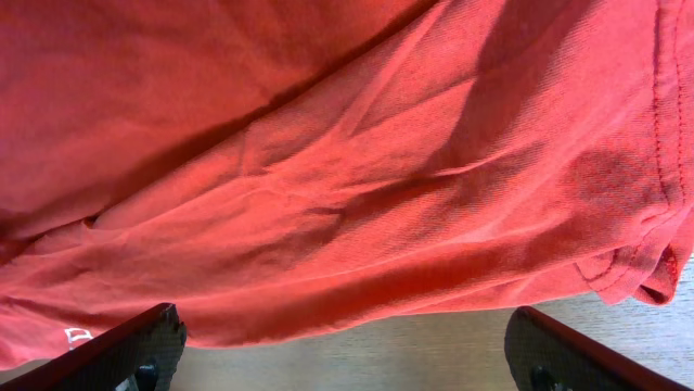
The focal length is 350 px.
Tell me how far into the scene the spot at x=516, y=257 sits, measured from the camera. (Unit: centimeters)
17.5

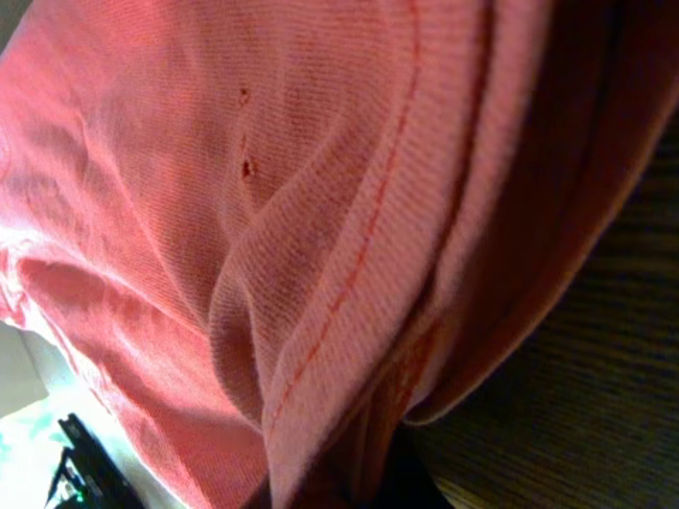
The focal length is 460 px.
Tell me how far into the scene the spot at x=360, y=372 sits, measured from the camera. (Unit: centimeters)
6.6

